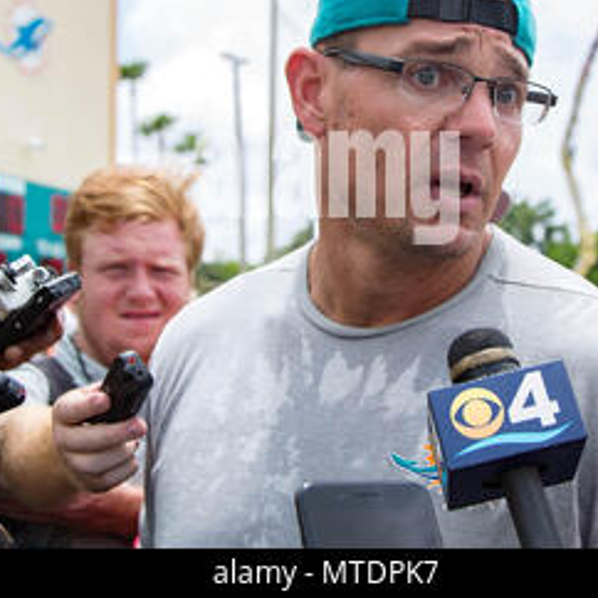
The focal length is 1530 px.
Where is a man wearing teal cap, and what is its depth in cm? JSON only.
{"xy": [404, 290], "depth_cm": 124.3}
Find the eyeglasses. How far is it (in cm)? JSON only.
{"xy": [458, 87], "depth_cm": 118.8}
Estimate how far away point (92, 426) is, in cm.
111.1
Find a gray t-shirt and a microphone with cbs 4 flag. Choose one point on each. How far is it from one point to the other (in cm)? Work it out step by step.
Gray t-shirt: pixel (374, 408), depth: about 119.9 cm
Microphone with cbs 4 flag: pixel (505, 433), depth: about 91.2 cm
Difference in the image plane: about 7.3 cm
Depth difference = 119.9 - 91.2 = 28.7 cm
Distance = sqrt(difference in the image plane^2 + depth difference^2) = sqrt(7.3^2 + 28.7^2) = 29.6 cm
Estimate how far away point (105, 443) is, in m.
1.113
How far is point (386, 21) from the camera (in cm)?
119.2
